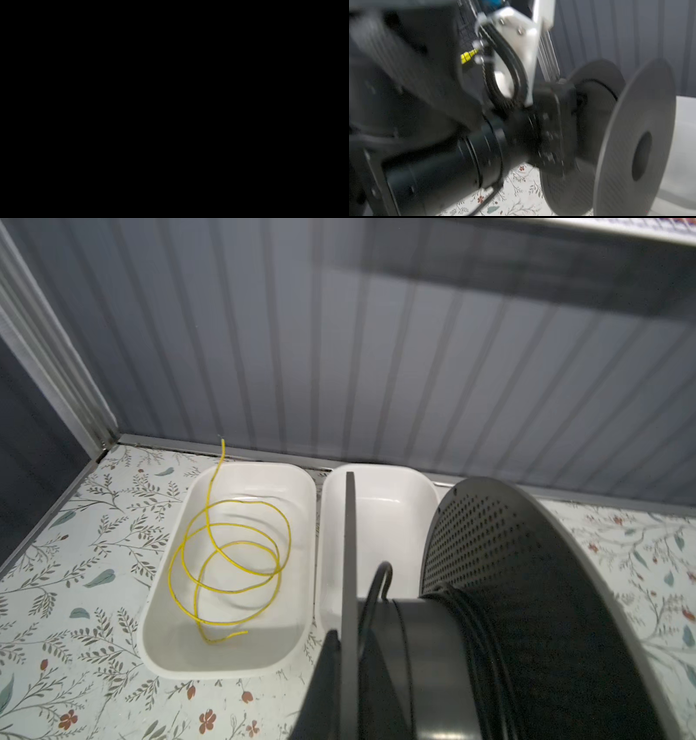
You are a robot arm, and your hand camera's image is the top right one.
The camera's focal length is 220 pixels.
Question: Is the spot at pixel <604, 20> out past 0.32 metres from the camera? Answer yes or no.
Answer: Yes

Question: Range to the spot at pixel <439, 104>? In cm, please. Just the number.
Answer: 9.9

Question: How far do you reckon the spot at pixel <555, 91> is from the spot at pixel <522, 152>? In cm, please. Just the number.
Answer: 5.0

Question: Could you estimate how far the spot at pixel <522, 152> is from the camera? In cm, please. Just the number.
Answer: 16.7

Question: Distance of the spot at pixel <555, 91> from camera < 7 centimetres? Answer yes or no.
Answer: No

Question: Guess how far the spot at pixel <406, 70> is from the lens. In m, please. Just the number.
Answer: 0.086

